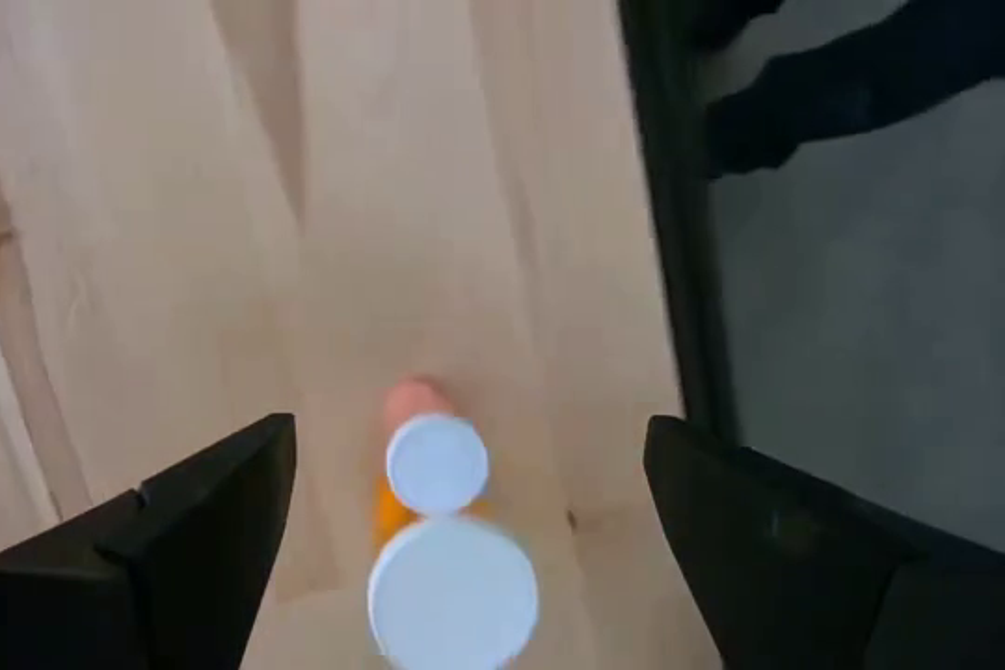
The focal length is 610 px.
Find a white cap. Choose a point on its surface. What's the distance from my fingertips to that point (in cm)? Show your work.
Where the fingertips would meet: at (484, 445), depth ≈ 11.0 cm
White cap: at (451, 587), depth ≈ 16.5 cm
Forward = object depth - fingertip depth = 16.5 - 11.0 = 5.5 cm
Right of the fingertips ≈ -0.4 cm
Down from the fingertips ≈ 4.9 cm
Distance = √(forward² + right² + down²) = √(5.5² + (-0.4)² + 4.9²) = 7.4 cm
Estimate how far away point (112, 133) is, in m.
0.197
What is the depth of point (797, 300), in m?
0.249
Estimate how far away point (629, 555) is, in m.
0.247
